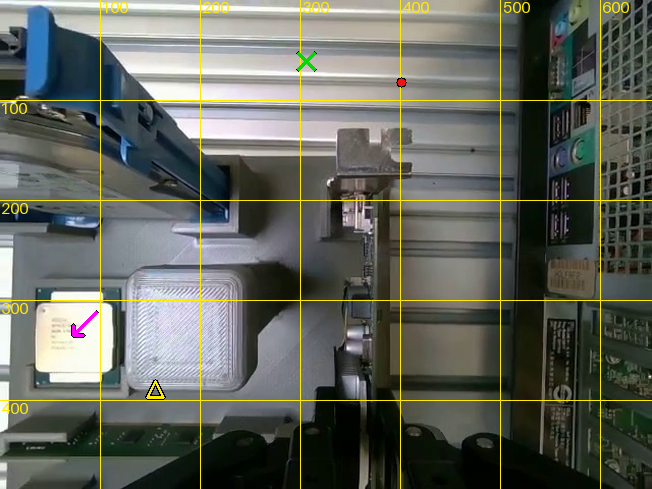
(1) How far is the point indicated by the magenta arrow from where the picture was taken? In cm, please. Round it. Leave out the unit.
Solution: 21
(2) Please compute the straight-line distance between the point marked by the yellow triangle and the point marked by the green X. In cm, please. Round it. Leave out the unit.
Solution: 21
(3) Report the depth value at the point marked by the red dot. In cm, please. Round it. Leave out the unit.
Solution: 24
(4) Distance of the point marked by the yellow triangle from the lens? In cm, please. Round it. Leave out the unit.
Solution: 9
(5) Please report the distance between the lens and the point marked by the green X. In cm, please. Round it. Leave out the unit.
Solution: 24
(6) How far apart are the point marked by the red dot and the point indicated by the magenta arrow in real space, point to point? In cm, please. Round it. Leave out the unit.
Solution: 23
